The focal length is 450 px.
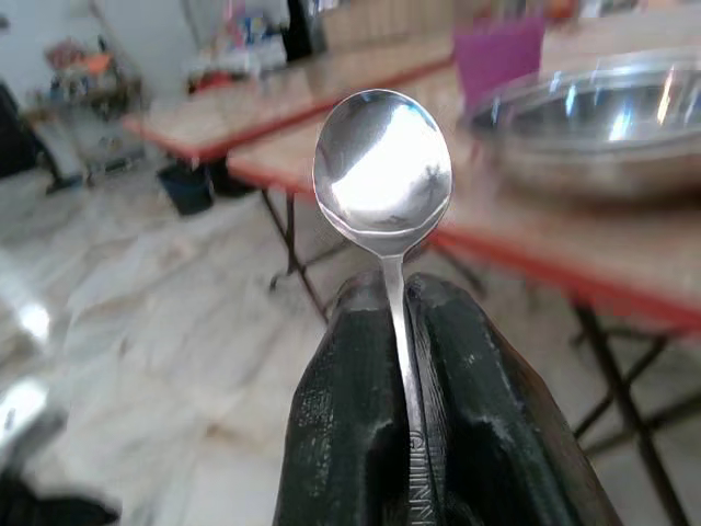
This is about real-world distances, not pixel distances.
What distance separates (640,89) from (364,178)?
0.829ft

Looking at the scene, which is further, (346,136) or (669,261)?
(669,261)

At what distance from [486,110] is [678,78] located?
0.358ft

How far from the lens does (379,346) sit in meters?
0.066

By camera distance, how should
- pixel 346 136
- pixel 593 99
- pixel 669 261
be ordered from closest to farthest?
pixel 346 136 < pixel 669 261 < pixel 593 99

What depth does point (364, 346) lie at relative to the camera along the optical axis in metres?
0.066

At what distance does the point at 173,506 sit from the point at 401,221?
1109 millimetres

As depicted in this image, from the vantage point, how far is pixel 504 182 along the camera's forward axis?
0.977ft

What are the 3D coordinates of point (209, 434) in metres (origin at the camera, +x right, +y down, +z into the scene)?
(-0.349, 0.468, 1.149)

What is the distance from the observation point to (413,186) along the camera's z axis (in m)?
0.116

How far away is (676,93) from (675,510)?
592mm

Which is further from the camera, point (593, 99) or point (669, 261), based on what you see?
point (593, 99)

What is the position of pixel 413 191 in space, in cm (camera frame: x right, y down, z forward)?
(1.8, -1.7, 11.6)

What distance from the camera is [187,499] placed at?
0.989 metres

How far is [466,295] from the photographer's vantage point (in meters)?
0.085

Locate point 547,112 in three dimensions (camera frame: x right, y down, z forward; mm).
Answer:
(140, -98, 302)

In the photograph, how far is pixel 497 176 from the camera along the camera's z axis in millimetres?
307

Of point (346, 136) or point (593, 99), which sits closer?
point (346, 136)

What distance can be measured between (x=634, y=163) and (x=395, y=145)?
0.142 metres

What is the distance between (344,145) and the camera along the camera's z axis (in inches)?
4.67

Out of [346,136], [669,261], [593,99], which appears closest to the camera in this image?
[346,136]

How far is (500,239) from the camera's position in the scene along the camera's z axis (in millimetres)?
249

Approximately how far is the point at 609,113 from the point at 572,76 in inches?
1.68
